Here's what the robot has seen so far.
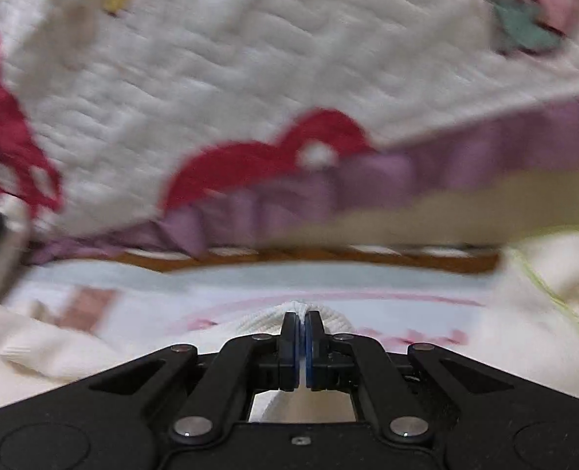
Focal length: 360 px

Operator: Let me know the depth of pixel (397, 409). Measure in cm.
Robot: roughly 6.3 centimeters
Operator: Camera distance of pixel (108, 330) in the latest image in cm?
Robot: roughly 30.7 centimeters
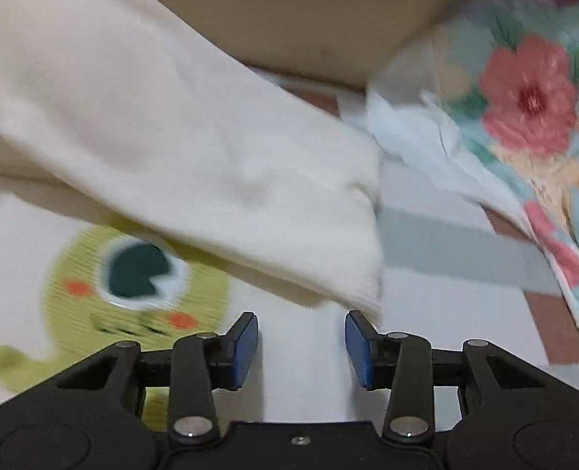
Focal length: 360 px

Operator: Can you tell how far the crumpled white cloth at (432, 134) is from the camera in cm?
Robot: roughly 39.3 centimeters
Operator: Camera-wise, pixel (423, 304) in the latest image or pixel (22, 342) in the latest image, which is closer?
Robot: pixel (22, 342) in the latest image
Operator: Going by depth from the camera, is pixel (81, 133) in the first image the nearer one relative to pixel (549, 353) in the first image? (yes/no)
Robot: no
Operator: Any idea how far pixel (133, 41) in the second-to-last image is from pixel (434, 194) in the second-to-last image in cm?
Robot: roughly 25.1 centimeters
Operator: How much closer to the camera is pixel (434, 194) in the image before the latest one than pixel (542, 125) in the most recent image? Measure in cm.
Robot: 14.7 centimeters
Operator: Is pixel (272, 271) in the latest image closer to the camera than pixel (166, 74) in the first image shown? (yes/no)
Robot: yes
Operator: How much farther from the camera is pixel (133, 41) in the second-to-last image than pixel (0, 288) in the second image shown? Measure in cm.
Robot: 9.9 centimeters
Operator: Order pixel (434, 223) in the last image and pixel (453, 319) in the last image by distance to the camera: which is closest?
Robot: pixel (453, 319) in the last image
